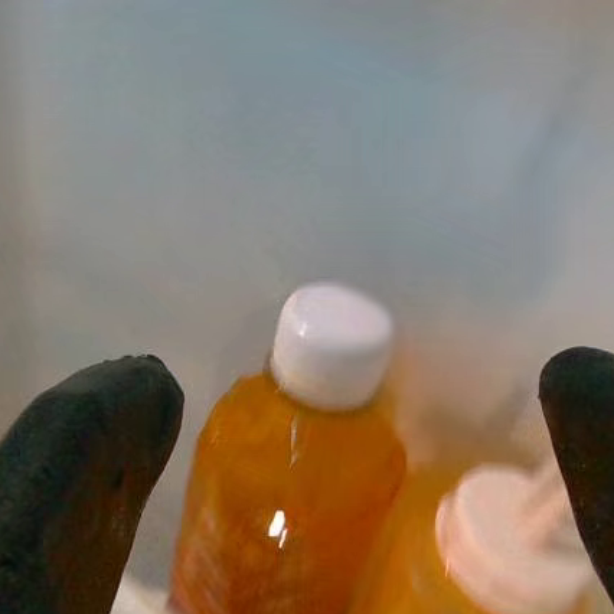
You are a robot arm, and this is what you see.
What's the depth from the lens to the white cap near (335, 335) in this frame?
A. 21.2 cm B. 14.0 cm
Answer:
B
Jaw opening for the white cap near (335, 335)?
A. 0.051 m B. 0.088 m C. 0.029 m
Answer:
C
